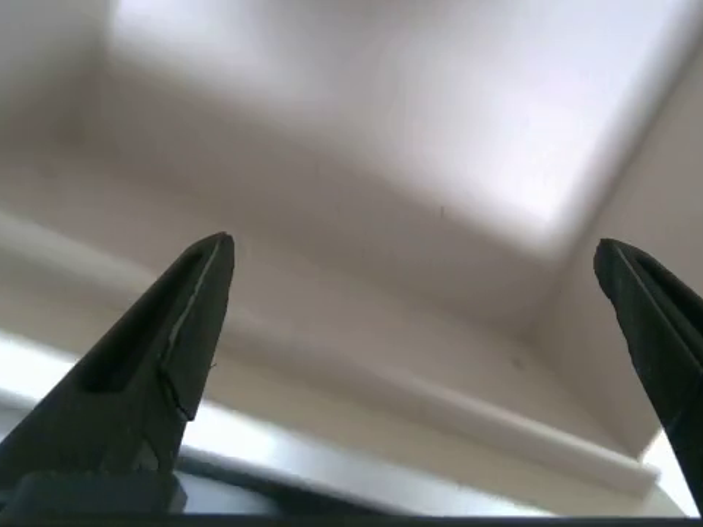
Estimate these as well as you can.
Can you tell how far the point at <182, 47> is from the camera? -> 281mm
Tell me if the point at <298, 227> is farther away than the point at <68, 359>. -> Yep
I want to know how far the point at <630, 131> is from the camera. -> 312mm
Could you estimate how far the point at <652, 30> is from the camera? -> 293mm
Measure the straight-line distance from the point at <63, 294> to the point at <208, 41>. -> 175mm
